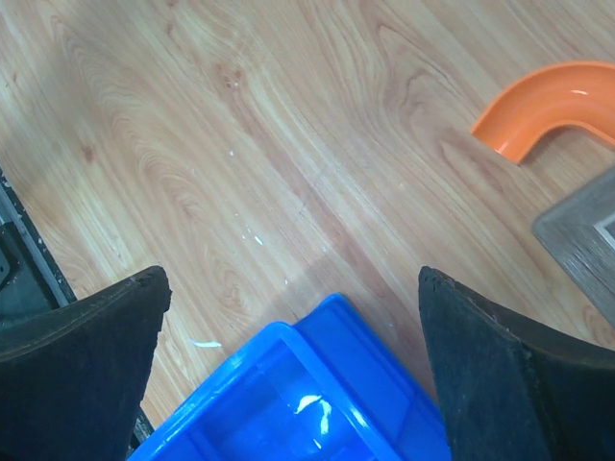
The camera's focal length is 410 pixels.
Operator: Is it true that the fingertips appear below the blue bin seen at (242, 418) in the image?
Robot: no
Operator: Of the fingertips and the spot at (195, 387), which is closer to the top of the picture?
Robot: the fingertips
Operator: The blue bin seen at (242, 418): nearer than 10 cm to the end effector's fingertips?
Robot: no
